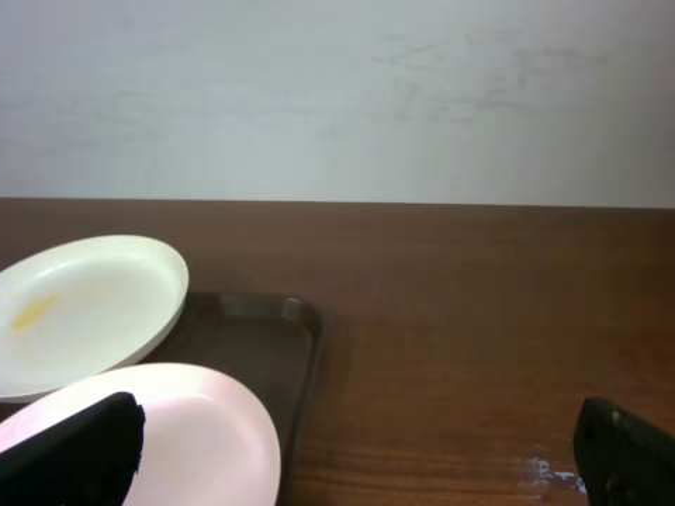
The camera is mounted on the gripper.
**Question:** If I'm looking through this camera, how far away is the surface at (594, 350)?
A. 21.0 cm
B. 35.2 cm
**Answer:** B

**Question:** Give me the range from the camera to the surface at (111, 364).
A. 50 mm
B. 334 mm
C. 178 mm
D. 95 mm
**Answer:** B

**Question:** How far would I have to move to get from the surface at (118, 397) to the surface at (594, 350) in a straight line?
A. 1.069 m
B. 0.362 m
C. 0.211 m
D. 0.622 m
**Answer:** B

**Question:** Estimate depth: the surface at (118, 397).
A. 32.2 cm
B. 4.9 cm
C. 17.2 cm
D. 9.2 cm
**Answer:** D

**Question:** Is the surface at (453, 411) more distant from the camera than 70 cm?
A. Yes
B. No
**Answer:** B

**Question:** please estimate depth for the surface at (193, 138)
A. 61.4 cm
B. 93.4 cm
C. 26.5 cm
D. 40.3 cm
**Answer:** A

